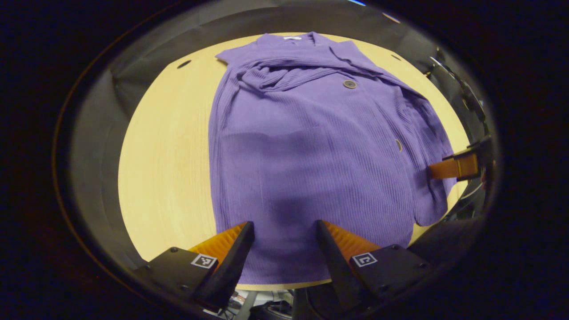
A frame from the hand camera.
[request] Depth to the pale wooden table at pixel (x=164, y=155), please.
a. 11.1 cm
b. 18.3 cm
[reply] b
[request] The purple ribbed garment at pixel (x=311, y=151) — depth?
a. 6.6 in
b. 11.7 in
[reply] a
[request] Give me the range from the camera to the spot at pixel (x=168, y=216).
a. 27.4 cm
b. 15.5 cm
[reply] b
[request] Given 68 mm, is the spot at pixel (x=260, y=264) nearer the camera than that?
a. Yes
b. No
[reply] b
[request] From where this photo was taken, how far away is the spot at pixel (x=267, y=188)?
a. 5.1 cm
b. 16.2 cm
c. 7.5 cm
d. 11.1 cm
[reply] b
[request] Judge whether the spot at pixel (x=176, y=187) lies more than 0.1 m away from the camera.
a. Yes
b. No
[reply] a
